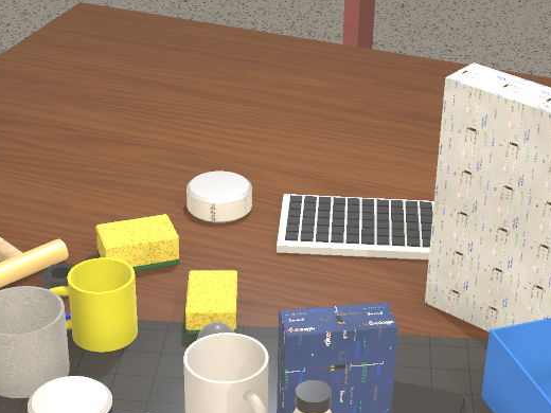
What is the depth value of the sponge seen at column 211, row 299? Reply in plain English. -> Close to 4.5 feet.
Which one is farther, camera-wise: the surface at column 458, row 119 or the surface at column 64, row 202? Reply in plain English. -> The surface at column 64, row 202 is more distant.
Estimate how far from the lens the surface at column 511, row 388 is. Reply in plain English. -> It's roughly 3.9 feet from the lens.
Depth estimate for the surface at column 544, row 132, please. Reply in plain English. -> I'd estimate 4.0 feet.
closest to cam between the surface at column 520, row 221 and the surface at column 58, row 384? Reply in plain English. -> Should be the surface at column 58, row 384.
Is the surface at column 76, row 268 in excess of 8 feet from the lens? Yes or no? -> No.
